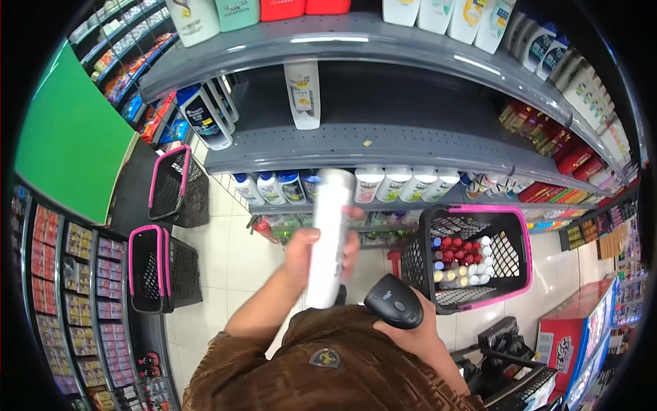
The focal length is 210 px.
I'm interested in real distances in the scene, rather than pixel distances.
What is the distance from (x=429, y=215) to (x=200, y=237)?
1684mm

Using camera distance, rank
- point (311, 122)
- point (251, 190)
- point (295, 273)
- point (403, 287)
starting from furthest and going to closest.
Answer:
point (251, 190) → point (311, 122) → point (295, 273) → point (403, 287)

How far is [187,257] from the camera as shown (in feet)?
4.124

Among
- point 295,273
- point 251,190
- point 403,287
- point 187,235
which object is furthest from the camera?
point 187,235

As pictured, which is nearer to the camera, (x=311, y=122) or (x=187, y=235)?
(x=311, y=122)

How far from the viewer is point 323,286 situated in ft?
0.998

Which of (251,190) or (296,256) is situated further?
(251,190)

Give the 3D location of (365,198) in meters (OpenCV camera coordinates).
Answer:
(0.113, -0.063, 0.721)

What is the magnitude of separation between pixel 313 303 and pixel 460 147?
530mm

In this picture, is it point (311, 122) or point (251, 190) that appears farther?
point (251, 190)

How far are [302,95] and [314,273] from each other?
1.104 ft

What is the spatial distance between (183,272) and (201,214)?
0.508 meters

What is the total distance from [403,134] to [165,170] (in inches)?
67.54

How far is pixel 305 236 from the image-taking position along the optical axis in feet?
0.963

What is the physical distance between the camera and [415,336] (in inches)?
11.04

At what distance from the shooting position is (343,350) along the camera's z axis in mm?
270

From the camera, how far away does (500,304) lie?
1.327m

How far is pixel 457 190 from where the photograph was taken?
806mm

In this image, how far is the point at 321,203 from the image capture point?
30.8cm

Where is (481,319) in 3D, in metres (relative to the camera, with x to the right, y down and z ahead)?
(1.280, 0.876, 1.303)

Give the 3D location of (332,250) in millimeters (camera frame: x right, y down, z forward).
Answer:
(0, 48, 303)

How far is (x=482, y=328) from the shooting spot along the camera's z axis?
1268mm

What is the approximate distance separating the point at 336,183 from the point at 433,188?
0.520m
